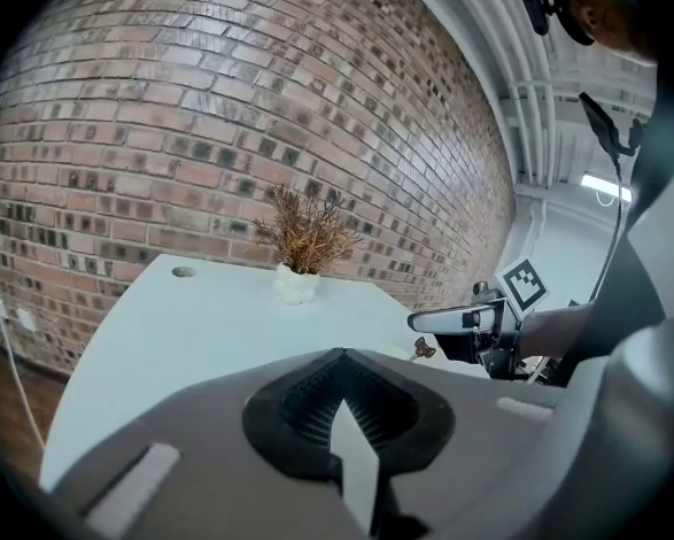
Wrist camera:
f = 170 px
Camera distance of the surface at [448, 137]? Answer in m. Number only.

0.69

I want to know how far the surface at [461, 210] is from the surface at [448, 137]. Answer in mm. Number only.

505

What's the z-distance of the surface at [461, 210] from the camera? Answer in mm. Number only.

1000

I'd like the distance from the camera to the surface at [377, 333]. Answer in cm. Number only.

41

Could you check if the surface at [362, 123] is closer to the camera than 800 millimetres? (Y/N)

Y

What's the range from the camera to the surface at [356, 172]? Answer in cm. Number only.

55

